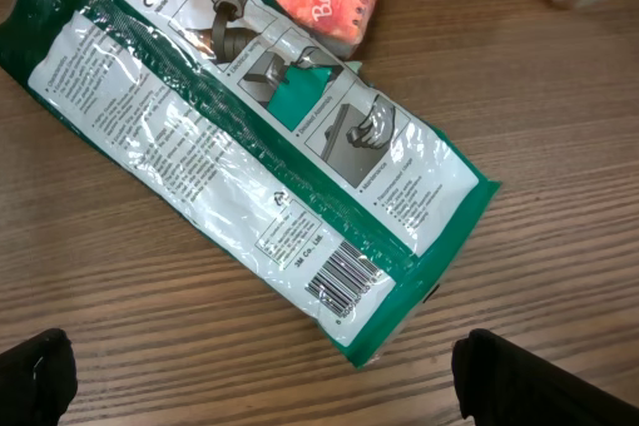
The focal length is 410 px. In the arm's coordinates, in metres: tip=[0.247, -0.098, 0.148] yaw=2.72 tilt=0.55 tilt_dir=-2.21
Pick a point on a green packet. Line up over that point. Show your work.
Green packet: at (332, 191)
Where the gripper would land: (234, 279)
Error right in the image ≈ 0.051 m
Error up in the image ≈ 0.052 m
Image right, in the arm's axes = (cos(yaw), sin(yaw)) = (cos(2.72), sin(2.72)) = (-0.912, 0.409)
Image up, in the arm's axes = (-sin(yaw), cos(yaw)) = (-0.409, -0.912)
Move = error right × image right + error up × image up = 0.051 × (-0.912, 0.409) + 0.052 × (-0.409, -0.912) = (-0.068, -0.027) m
Target = tip + move = (0.247, -0.098) + (-0.068, -0.027) = (0.179, -0.125) m
Distance to move = √((-0.068)² + (-0.027)²) = 0.073 m
Lined up to begin with (within 0.02 m)? 0.073 ≥ 0.02, so no
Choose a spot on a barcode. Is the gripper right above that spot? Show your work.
Barcode: at (346, 278)
Where the gripper would land: (234, 279)
Error right in the image ≈ 0.062 m
Error up in the image ≈ 0.004 m
Image right, in the arm's axes = (cos(yaw), sin(yaw)) = (cos(2.72), sin(2.72)) = (-0.912, 0.409)
Image up, in the arm's axes = (-sin(yaw), cos(yaw)) = (-0.409, -0.912)
Move = error right × image right + error up × image up = 0.062 × (-0.912, 0.409) + 0.004 × (-0.409, -0.912) = (-0.058, 0.022) m
Target = tip + move = (0.247, -0.098) + (-0.058, 0.022) = (0.189, -0.076) m
Distance to move = √((-0.058)² + 0.022²) = 0.062 m
Lined up (within 0.02 m)? 0.062 ≥ 0.02, so no
